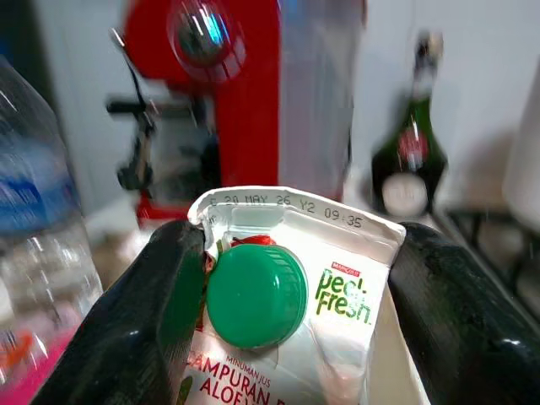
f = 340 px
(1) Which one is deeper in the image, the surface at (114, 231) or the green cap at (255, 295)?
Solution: the surface at (114, 231)
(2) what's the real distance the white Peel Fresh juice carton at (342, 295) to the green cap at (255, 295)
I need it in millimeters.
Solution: 24mm
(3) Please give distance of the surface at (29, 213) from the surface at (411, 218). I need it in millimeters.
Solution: 418mm
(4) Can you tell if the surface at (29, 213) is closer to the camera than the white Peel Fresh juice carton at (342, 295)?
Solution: no
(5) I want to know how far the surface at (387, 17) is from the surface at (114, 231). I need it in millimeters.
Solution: 473mm
